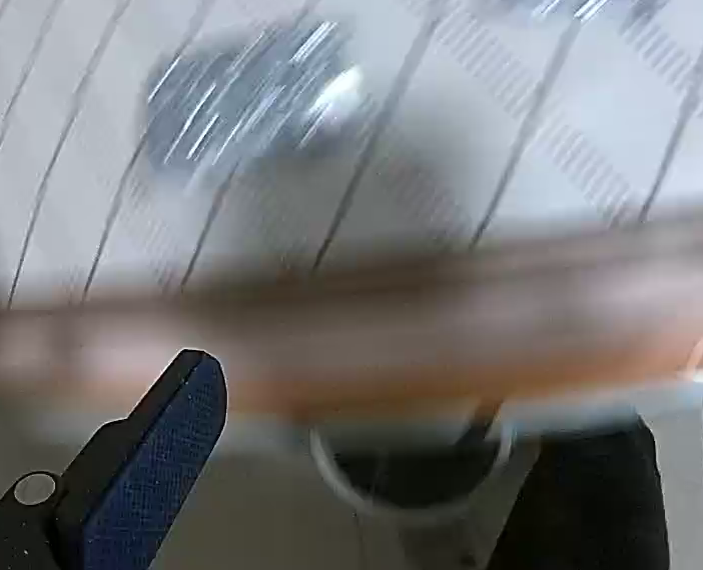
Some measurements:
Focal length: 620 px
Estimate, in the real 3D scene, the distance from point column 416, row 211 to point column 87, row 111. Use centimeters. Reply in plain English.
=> Roughly 19.6 cm.
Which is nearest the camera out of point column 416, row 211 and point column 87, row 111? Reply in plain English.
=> Point column 416, row 211, I think.
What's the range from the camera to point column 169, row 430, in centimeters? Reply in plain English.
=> The camera is 9.7 cm from point column 169, row 430.
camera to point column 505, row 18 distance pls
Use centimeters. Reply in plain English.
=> Depth: 24.0 cm.
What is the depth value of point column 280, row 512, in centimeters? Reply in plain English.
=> 108.3 cm from the camera.
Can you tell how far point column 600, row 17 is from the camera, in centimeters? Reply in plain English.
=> It's roughly 22.7 cm from the lens.
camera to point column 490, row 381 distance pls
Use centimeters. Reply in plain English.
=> About 24.9 cm from the camera.
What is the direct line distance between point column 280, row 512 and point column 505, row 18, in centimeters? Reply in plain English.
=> That's roughly 101.7 cm.
